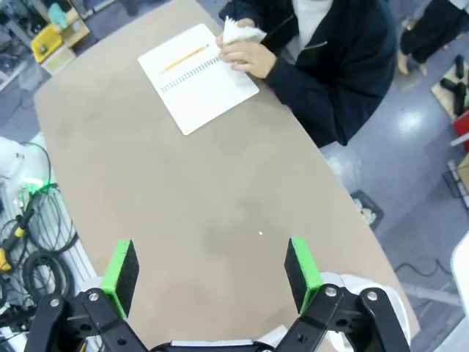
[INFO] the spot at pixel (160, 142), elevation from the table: 0.0 cm
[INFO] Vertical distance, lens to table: 57.3 cm
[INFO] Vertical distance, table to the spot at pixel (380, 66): 15.2 cm
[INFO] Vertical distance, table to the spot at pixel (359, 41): 17.5 cm
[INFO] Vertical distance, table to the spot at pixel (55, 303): 49.0 cm
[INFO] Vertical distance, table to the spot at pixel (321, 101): 3.9 cm
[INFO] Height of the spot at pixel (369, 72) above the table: 13.3 cm
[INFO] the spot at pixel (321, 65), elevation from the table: 4.0 cm
